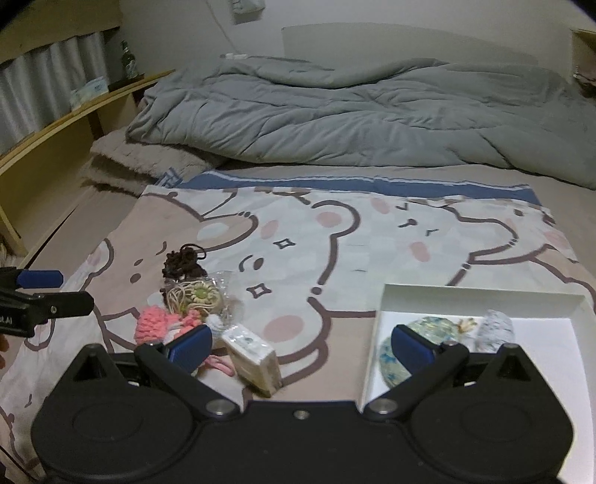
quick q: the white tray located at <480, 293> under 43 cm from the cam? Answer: yes
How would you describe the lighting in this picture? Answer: The lighting is soft and rather dim, with no harsh shadows.
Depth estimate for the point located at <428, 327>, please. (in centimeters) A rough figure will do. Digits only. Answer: 28
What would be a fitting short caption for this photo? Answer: Robot gripper over a bedroom workspace
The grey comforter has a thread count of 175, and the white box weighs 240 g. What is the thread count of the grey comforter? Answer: The grey comforter has a thread count of 175.
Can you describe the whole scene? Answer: A black gripper with blue fingertips faces a bed covered with a cartoon-print cloth. A pile of small items, some of them pink, lies on the cloth to the left, and an open white box holding a few things sits to the right. A rumpled grey comforter is bunched up at the back, with a wooden shelf along the left side.
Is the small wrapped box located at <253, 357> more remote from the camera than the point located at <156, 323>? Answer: no
